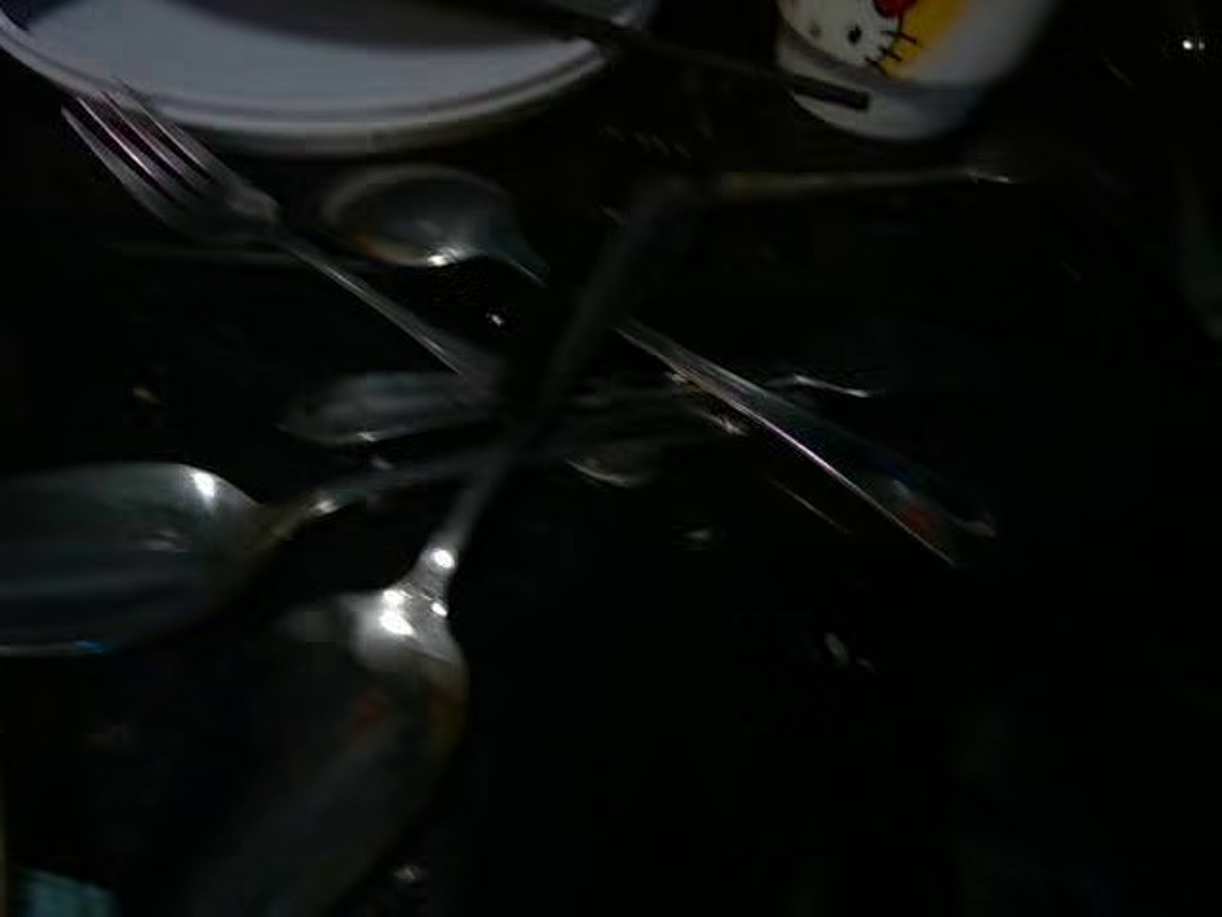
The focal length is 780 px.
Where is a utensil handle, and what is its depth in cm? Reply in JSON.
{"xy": [464, 358], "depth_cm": 20.0}
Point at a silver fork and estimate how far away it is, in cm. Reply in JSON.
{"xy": [167, 170], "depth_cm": 22.7}
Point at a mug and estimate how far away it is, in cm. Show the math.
Position in the image: (927, 58)
Opposite edges: (787, 69), (1011, 69)
Size in pixels = 1011 - 787 = 224 px
Actual size ≈ 7.0 cm
Depth = focal length * actual size / size in pixels = 780 * 7.0 / 224 = 24.4 cm
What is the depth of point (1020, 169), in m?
0.26
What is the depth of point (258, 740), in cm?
14.6
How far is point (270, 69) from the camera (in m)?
0.25
